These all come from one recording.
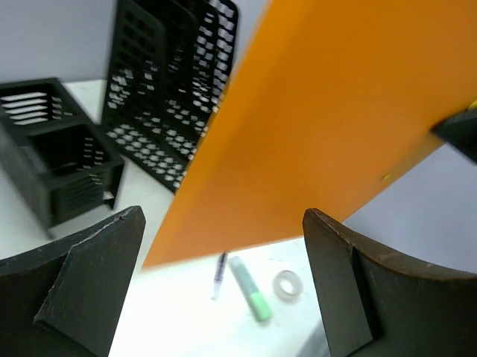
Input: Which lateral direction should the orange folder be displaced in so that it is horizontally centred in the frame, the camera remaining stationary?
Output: left
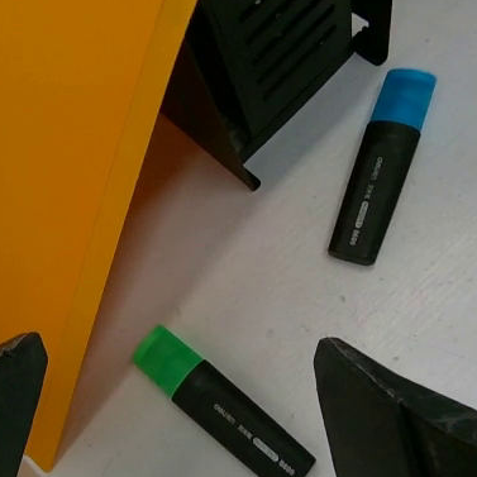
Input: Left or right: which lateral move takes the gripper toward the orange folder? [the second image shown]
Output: left
